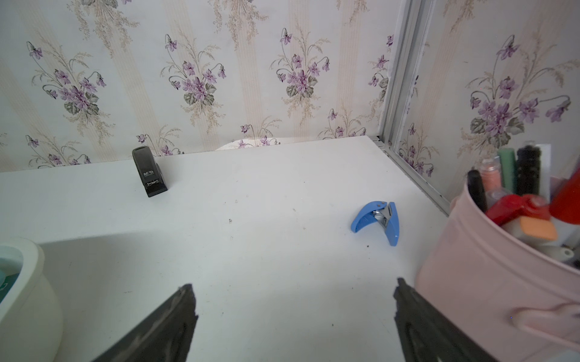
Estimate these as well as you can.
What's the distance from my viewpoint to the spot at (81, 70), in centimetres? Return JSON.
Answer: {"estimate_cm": 38.8}
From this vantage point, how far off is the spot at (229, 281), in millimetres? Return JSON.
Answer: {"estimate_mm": 215}
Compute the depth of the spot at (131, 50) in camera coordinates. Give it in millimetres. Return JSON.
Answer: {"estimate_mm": 382}
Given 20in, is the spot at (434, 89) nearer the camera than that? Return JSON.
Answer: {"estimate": true}
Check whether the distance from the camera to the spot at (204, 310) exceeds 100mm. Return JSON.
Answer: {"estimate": true}
